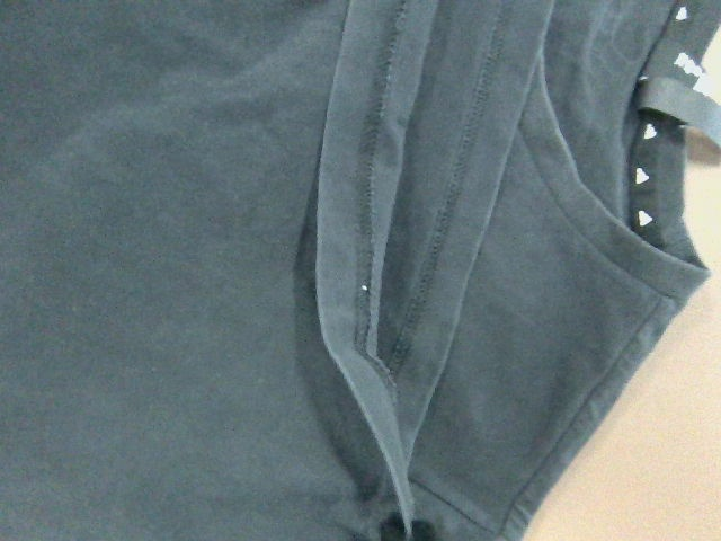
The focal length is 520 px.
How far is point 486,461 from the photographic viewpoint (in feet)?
0.709

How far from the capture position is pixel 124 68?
195 millimetres

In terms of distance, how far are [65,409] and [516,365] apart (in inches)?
6.89

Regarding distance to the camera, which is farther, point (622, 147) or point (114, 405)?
point (622, 147)

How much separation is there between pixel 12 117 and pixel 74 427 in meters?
0.114

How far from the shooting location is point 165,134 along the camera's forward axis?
19.5 centimetres

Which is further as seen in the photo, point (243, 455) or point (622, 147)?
point (622, 147)

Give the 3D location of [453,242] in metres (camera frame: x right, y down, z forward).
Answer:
(0.038, -0.011, 0.215)

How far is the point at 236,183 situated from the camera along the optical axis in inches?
7.89

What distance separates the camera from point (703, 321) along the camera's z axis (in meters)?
0.237

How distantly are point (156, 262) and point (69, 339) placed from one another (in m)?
0.041

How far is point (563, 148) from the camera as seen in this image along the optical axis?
221 millimetres

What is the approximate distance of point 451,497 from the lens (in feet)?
0.702

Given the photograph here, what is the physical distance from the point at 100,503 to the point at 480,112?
0.210 metres

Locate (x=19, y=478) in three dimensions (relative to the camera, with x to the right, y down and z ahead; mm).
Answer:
(-121, 74, 184)

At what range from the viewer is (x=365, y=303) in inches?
8.18

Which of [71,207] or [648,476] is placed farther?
[648,476]

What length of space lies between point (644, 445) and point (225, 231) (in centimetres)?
20.4

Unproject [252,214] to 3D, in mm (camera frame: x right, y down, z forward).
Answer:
(-42, -21, 202)

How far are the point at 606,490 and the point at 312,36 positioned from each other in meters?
0.230

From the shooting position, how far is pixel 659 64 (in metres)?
0.231
